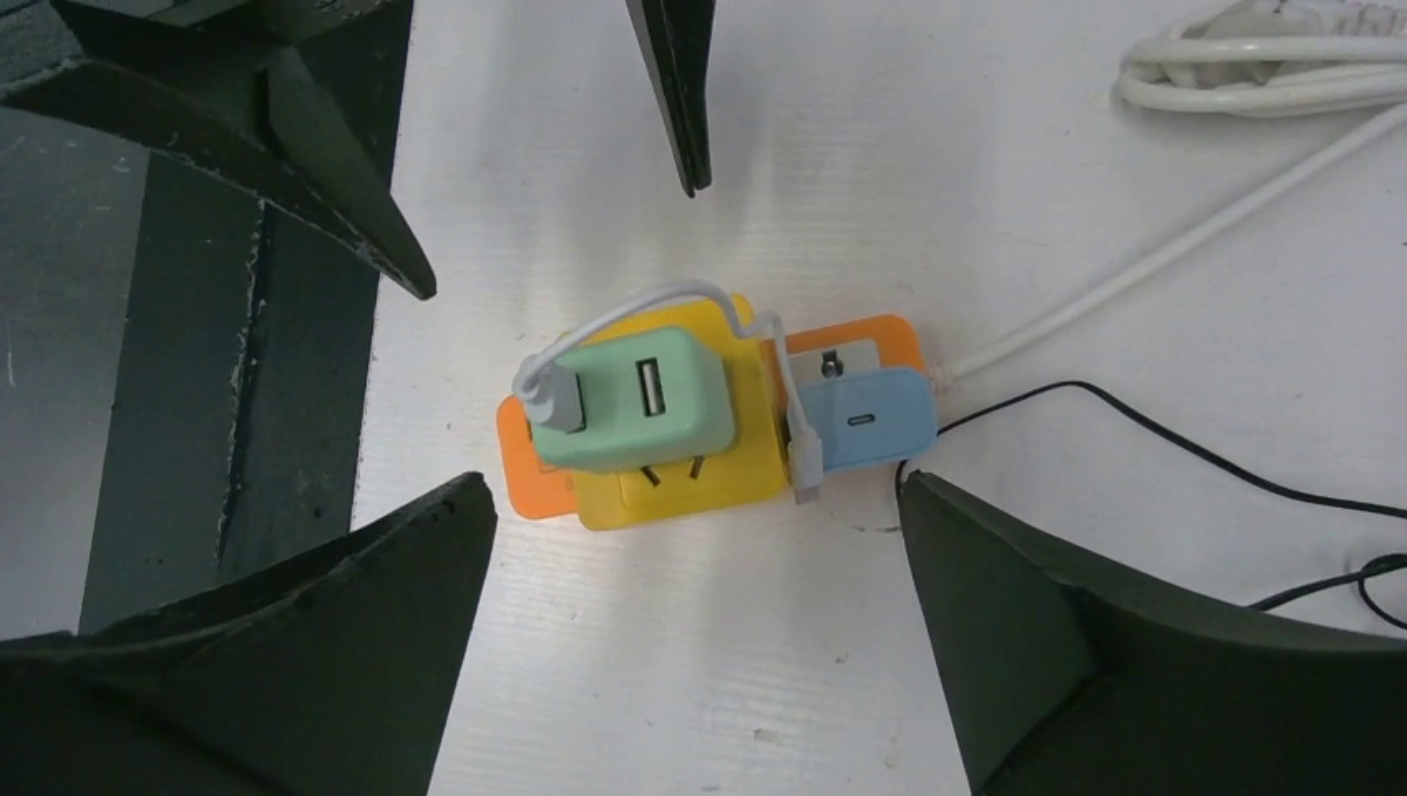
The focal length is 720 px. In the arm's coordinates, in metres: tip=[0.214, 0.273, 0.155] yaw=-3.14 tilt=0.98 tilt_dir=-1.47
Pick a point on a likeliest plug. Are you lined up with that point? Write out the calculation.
Likeliest plug: at (657, 407)
Spot straight below the gripper: (724, 485)
Gap right in the image: about -0.010 m
Gap up in the image: about 0.018 m
Image right, in the arm's axes = (cos(yaw), sin(yaw)) = (cos(-3.14), sin(-3.14)) = (-1.000, -0.002)
Image up, in the arm's axes = (-sin(yaw), cos(yaw)) = (0.002, -1.000)
Move = gap right * image right + gap up * image up = -0.010 * (-1.000, -0.002) + 0.018 * (0.002, -1.000) = (0.010, -0.018) m
Target = tip + move = (0.214, 0.273) + (0.010, -0.018) = (0.224, 0.255) m
Distance to move = sqrt(0.010^2 + (-0.018)^2) = 0.021 m
Lined up (within 0.02 m)? 0.021 >= 0.02, so no
